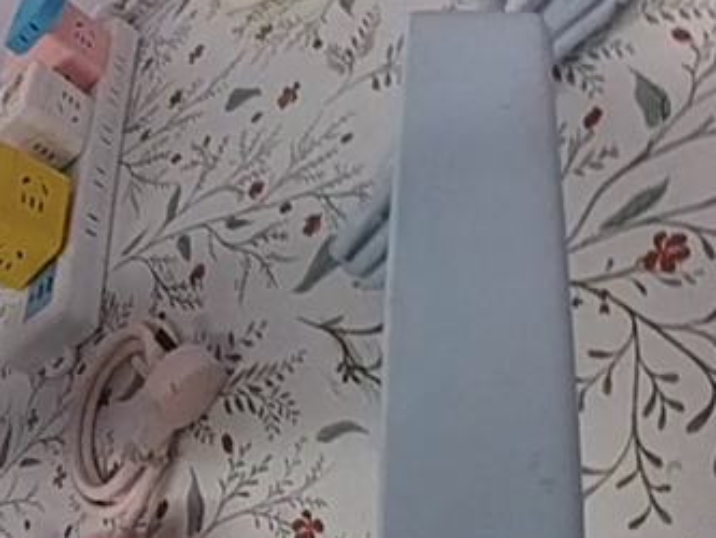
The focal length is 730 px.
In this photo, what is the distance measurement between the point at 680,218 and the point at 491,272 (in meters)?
0.15

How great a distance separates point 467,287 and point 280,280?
0.758 feet

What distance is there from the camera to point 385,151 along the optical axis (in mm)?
329

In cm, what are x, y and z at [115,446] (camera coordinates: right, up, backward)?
(-12.8, -9.0, -36.1)

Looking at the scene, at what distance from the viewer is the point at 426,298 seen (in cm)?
10.8

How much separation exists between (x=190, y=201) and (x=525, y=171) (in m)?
0.32

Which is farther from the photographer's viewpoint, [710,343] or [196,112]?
[196,112]

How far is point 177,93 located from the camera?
0.49 m

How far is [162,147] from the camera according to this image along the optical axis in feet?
1.53

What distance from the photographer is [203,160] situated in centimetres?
42.6

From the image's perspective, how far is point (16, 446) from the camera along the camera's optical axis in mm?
428

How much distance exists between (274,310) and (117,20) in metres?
0.37

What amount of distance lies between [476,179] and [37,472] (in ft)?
1.24

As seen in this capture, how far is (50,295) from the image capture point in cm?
41.0

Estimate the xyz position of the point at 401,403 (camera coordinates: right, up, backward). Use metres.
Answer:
(0.006, -0.019, -0.101)

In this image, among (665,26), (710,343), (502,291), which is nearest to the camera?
(502,291)

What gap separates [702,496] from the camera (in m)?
0.18

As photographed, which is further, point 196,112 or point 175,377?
point 196,112

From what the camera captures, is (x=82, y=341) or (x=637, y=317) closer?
(x=637, y=317)

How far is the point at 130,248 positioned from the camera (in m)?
0.43

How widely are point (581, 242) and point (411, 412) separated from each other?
163 millimetres

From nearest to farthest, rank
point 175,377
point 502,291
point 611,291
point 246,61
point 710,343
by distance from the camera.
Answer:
point 502,291 → point 710,343 → point 611,291 → point 175,377 → point 246,61

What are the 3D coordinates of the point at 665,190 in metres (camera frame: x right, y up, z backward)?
(0.104, 0.027, -0.233)
